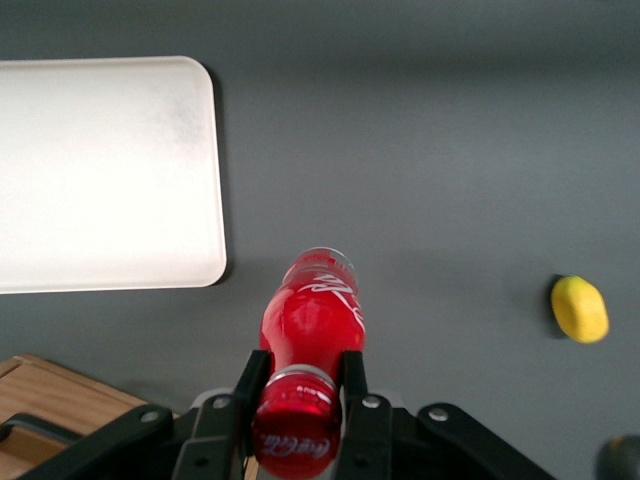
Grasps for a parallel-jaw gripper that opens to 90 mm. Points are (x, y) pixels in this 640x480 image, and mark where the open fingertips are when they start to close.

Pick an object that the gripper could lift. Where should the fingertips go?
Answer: [[545, 316], [606, 303]]

